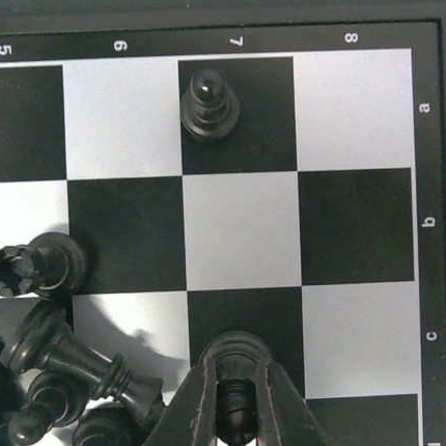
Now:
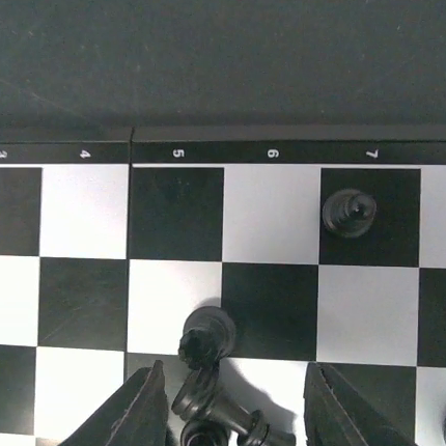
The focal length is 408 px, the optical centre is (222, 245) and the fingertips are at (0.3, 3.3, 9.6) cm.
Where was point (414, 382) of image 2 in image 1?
[300, 304]
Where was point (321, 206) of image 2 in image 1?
[180, 106]
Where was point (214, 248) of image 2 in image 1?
[56, 164]
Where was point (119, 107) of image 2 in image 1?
out of view
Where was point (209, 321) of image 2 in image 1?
[48, 249]
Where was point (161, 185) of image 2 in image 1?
out of view
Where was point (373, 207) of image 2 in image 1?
[225, 87]
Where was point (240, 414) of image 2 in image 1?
[91, 359]
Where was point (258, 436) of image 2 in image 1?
[113, 382]
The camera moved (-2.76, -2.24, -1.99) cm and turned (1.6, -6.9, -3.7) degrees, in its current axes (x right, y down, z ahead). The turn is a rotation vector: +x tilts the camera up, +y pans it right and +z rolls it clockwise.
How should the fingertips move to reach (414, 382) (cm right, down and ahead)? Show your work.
In image 1: (300, 304)
Lens distortion: small
Without the rotation = (300, 304) rotated by (-1.6, 6.9, 3.7) degrees = (348, 324)
Disparity in x = 348 - 414 = -66 px
Pixels from centre = 348 - 222 = 126 px
Depth = (focal length * move right - pixels from centre * move ahead) / disparity = (408 * (-2.76) - 126 * (-1.99)) / (-66) = (-1126.08 - (-250.74)) / (-66) = -875.34 / (-66) = 13.3 cm
Right of the camera = (x - centre x) * depth / focal length = (414 - 222) * 13.3 / 408 = 6.3 cm
Down from the camera = (y - centre y) * depth / focal length = (382 - 245) * 13.3 / 408 = 4.5 cm
From the fingertips = (right, down, depth) - fingertips = (6.3, 4.5, 13.3) - (0.3, 3.3, 9.6) = (6.0, 1.2, 3.7) cm
If I closed now, would that point be between the fingertips? no
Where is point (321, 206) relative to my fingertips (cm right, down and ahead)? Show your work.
In image 1: (180, 106)
Lens distortion: small
Without the rotation = (180, 106) rotated by (-1.6, 6.9, 3.7) degrees = (238, 118)
Disparity in y = 118 - 206 = -88 px
Pixels from centre = 118 - 245 = -127 px
Depth = (focal length * move down - pixels from centre * move ahead) / disparity = (408 * (-2.24) - (-127) * (-1.99)) / (-88) = (-913.92 - 252.73) / (-88) = -1166.65 / (-88) = 13.3 cm
Right of the camera = (x - centre x) * depth / focal length = (321 - 222) * 13.3 / 408 = 3.2 cm
Down from the camera = (y - centre y) * depth / focal length = (206 - 245) * 13.3 / 408 = -1.3 cm
From the fingertips = (right, down, depth) - fingertips = (3.2, -1.3, 13.3) - (0.3, 3.3, 9.6) = (2.9, -4.6, 3.7) cm
If I closed now, would that point be between the fingertips? no
